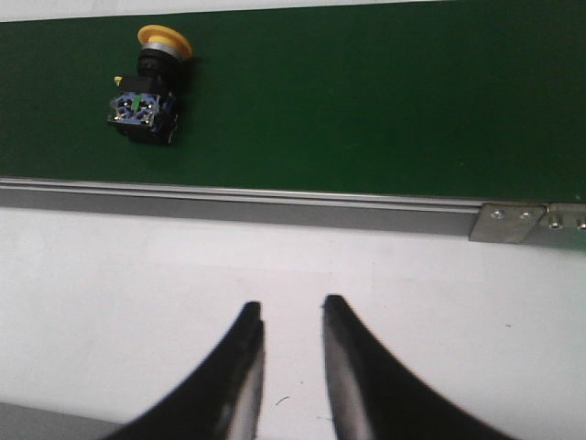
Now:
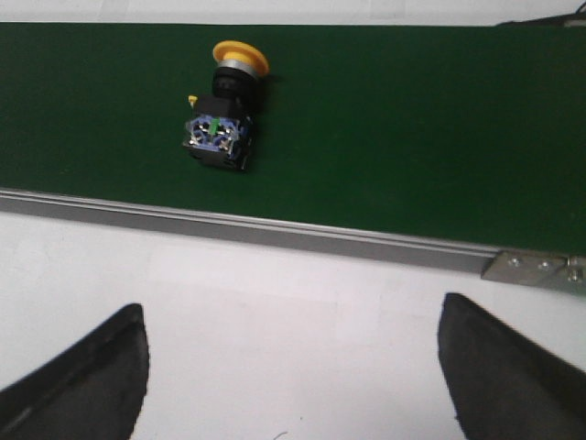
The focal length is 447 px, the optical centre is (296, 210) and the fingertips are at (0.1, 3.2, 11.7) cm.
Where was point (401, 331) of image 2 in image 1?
[394, 294]
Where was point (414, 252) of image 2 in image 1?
[402, 216]
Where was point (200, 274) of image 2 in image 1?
[197, 254]
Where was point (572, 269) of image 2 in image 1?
[552, 216]
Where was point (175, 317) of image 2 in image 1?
[176, 296]
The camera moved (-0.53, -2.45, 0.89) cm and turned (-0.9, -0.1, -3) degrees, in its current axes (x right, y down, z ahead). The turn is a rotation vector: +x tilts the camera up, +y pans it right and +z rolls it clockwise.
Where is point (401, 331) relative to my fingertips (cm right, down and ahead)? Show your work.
Same point in image 1: (394, 294)
Lens distortion: small
With the camera's turn undone = (394, 294) rotated by (0.9, 0.1, 3) degrees = (390, 292)
Parallax in y = 292 - 331 = -39 px
Pixels from centre = 292 - 210 = 82 px
Depth = (focal length * move down - pixels from centre * move ahead) / parallax = (447 * (-2.45) - 82 * 0.89) / (-39) = (-1095.15 - 72.98) / (-39) = -1168.13 / (-39) = 30.0 cm
Right of the camera = (x - centre x) * depth / focal length = (401 - 296) * 30.0 / 447 = 7.0 cm
Down from the camera = (y - centre y) * depth / focal length = (331 - 210) * 30.0 / 447 = 8.1 cm
From the fingertips = (right, down, depth) - fingertips = (7.0, 8.1, 30.0) - (0.1, 3.2, 11.7) = (6.9, 4.9, 18.3) cm
Between the fingers? no
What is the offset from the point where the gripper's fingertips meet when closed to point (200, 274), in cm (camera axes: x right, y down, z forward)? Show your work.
Same point in image 1: (197, 254)
Lens distortion: small
With the camera's turn undone = (197, 254) rotated by (0.9, 0.1, 3) degrees = (196, 242)
Parallax in y = 242 - 274 = -32 px
Pixels from centre = 242 - 210 = 32 px
Depth = (focal length * move down - pixels from centre * move ahead) / parallax = (447 * (-2.45) - 32 * 0.89) / (-32) = (-1095.15 - 28.48) / (-32) = -1123.63 / (-32) = 35.1 cm
Right of the camera = (x - centre x) * depth / focal length = (200 - 296) * 35.1 / 447 = -7.5 cm
Down from the camera = (y - centre y) * depth / focal length = (274 - 210) * 35.1 / 447 = 5.0 cm
From the fingertips = (right, down, depth) - fingertips = (-7.5, 5.0, 35.1) - (0.1, 3.2, 11.7) = (-7.6, 1.8, 23.4) cm
Between the fingers? no
